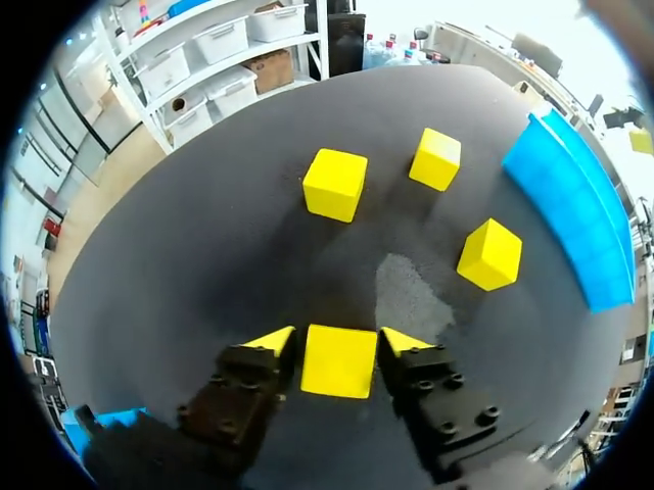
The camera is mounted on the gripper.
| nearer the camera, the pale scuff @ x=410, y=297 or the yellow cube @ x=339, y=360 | yellow cube |
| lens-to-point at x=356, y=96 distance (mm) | 191 |
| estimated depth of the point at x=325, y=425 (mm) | 91 |
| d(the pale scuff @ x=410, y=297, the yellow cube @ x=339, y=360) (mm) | 58 |
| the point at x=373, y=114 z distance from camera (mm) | 178 |
